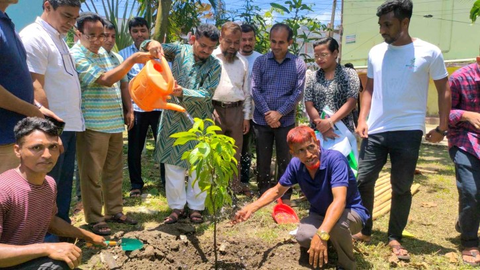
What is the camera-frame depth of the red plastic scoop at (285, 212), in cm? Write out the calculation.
Edges: (271, 215), (297, 215)
Actual span parallel to the image plane ≈ 27.8 cm
Apparent span = 297 - 271 = 26 px
Focal length ≈ 410 px
Depth = focal length · actual span / apparent span = 410 · 27.8 / 26 = 438.4 cm
